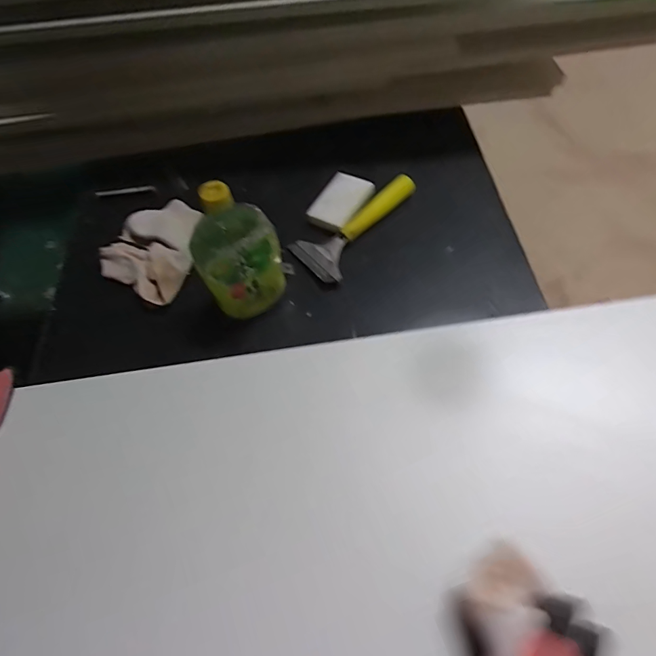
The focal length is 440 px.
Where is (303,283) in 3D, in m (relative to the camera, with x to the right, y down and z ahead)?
(-0.035, -0.063, 0.623)

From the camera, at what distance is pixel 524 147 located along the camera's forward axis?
5.978 feet

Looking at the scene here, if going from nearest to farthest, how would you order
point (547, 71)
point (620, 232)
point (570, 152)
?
point (547, 71), point (620, 232), point (570, 152)

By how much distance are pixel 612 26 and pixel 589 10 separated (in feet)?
0.234

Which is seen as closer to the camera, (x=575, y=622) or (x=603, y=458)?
(x=575, y=622)

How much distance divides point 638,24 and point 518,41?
209 mm

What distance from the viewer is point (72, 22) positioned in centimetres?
61.0

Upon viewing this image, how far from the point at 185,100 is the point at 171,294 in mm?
308

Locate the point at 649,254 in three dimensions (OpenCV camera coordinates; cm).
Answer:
(112.5, -25.7, 154.6)

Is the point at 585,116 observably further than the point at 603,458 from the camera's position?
Yes

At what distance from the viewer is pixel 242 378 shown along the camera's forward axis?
21.25 inches

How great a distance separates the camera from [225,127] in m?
0.756

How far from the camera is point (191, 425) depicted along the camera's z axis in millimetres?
530

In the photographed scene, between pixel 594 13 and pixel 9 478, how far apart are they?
40.59 inches

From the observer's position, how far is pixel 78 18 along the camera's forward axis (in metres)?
0.592

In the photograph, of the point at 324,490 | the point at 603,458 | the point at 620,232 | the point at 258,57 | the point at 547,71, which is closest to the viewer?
the point at 603,458

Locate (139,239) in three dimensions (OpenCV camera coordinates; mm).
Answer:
(-283, -133, 663)

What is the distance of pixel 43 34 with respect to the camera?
0.620 metres

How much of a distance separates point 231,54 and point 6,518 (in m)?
0.670

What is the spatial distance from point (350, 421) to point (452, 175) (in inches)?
17.51

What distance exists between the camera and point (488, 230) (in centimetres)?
63.8

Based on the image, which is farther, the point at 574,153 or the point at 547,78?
the point at 574,153

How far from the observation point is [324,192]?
674 mm
